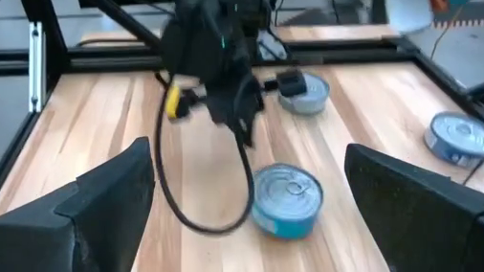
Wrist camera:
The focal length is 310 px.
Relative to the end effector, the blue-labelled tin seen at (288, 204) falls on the right.
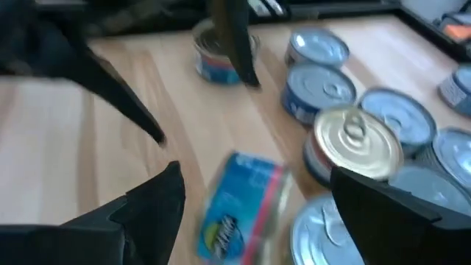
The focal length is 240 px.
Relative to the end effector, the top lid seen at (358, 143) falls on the right.
